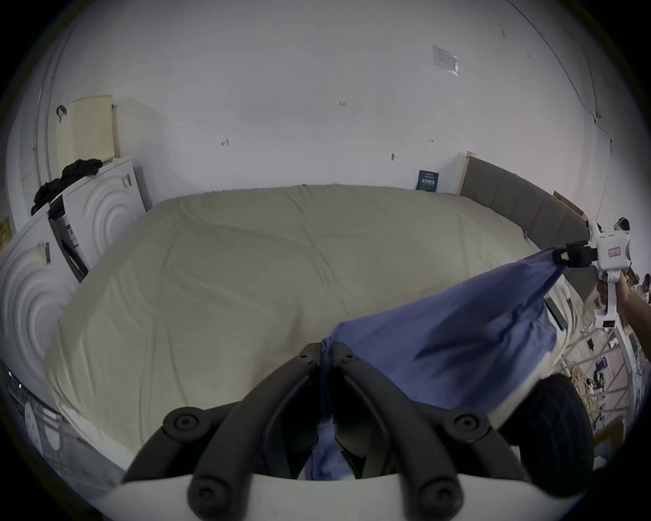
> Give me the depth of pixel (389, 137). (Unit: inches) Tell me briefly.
37.6 inches, roughly.
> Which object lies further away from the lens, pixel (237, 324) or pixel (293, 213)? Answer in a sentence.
I'd go with pixel (293, 213).
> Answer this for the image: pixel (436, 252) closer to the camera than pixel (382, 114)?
yep
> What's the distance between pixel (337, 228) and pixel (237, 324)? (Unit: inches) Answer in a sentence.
That's roughly 15.3 inches.
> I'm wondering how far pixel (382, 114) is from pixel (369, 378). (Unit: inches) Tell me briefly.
Around 48.3 inches.
